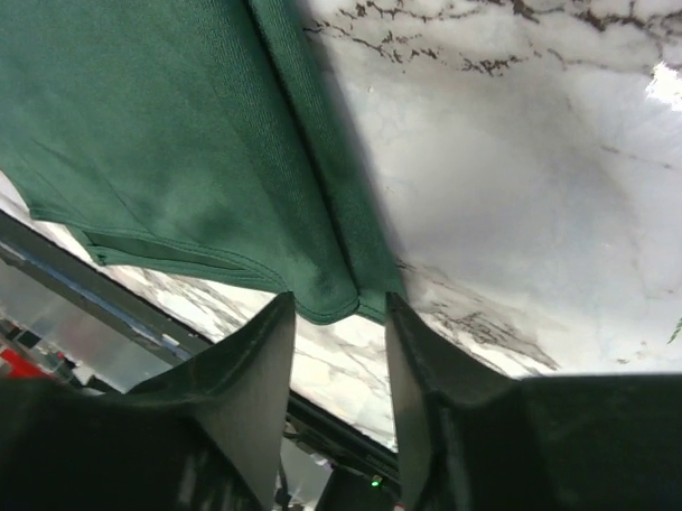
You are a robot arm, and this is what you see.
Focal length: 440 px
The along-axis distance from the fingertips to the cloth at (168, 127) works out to 5.6cm.
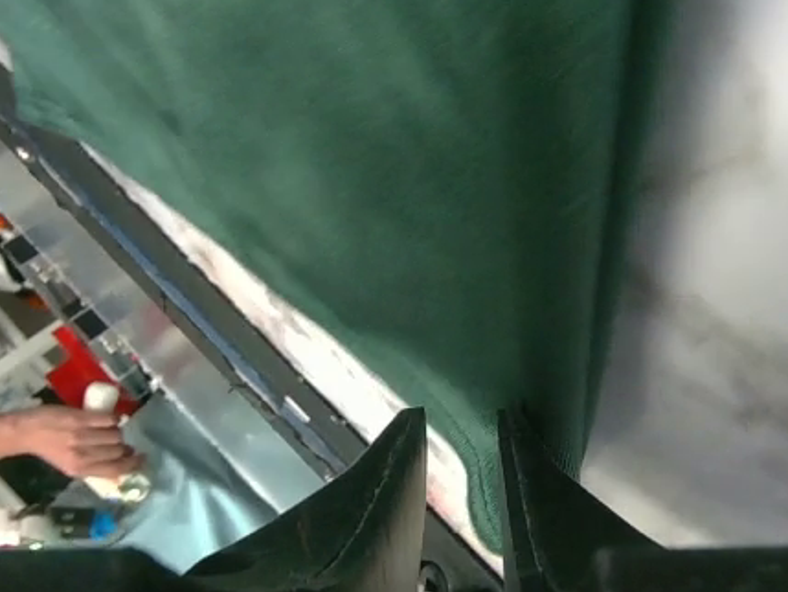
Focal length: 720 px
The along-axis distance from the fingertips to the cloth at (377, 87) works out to 2.1cm.
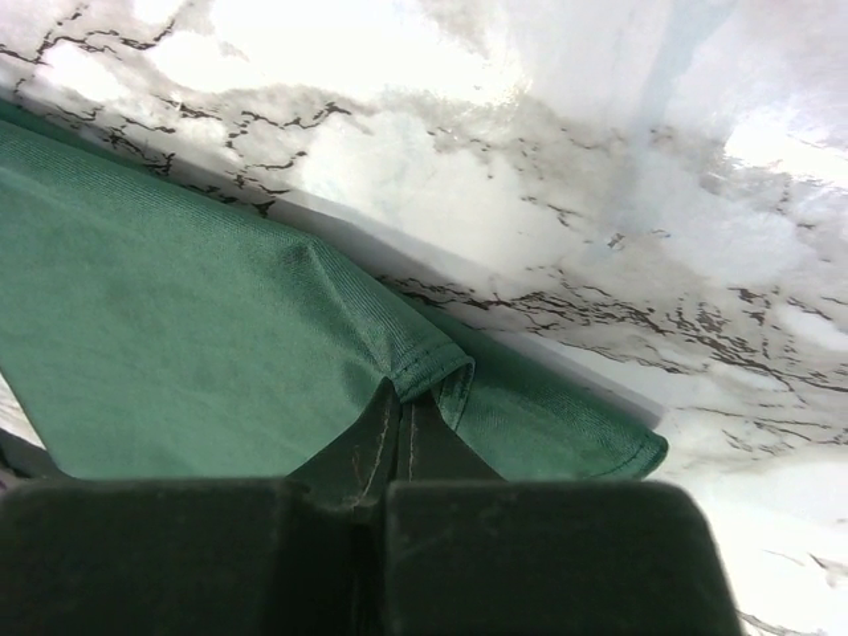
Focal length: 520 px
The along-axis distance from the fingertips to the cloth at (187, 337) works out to 3.0cm.
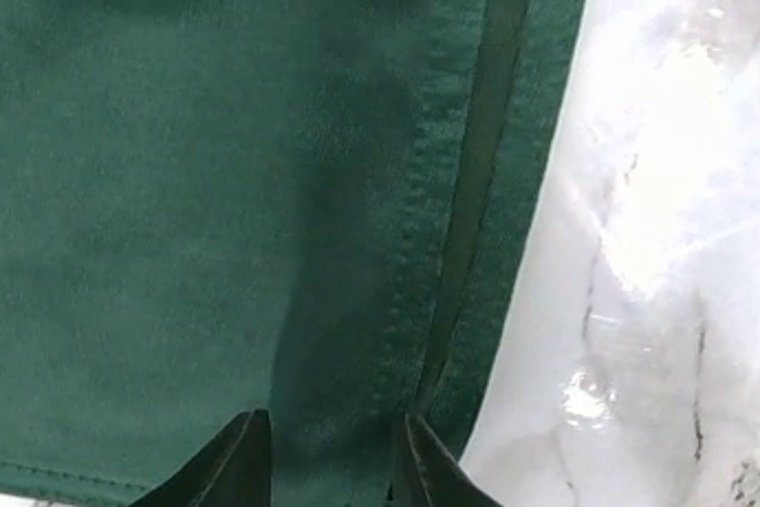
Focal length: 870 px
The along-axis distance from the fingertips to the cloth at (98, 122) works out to 3.9cm.
